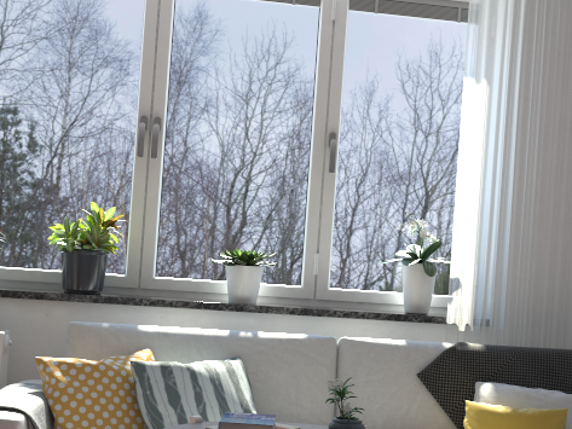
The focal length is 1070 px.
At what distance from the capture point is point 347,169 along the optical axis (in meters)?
4.83

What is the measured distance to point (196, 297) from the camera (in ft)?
15.6

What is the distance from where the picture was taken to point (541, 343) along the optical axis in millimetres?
4526

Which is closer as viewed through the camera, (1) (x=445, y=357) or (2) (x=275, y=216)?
(1) (x=445, y=357)

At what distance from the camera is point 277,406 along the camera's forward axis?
13.5 feet

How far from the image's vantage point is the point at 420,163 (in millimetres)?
4851

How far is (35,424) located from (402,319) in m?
1.68

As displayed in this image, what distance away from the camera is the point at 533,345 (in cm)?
451

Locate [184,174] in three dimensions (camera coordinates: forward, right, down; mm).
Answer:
(4789, -440, -173)

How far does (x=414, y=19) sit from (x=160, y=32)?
1.13m

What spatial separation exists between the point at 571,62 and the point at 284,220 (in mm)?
1436

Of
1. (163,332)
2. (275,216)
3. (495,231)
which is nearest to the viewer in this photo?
(163,332)

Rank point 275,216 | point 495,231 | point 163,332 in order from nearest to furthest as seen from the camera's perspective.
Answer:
point 163,332 < point 495,231 < point 275,216

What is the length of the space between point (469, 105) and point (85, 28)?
1.69m

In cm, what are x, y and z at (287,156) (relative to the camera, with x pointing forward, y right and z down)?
(482, 1, -26)

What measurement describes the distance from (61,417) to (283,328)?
1.12m

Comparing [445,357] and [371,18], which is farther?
[371,18]

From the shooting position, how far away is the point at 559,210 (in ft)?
15.0

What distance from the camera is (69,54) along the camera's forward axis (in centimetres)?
478

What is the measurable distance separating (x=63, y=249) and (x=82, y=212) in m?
0.29

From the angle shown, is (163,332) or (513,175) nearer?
(163,332)

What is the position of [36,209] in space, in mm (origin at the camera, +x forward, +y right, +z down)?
(4746, -1060, -17)

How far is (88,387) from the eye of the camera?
12.5 ft
